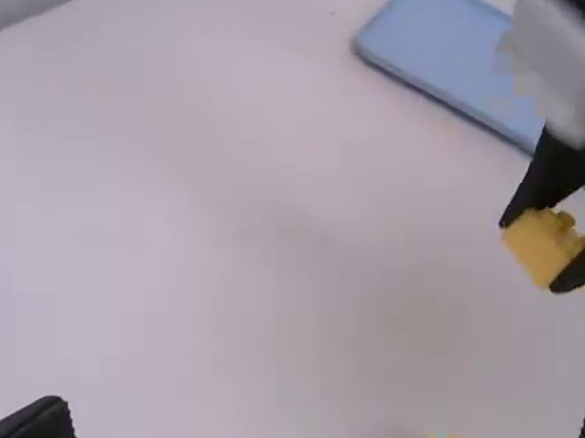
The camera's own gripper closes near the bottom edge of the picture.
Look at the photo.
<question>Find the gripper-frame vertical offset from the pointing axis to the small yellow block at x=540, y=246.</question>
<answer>Move 36mm down.</answer>
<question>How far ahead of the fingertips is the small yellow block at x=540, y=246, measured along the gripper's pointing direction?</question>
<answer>137mm ahead.</answer>
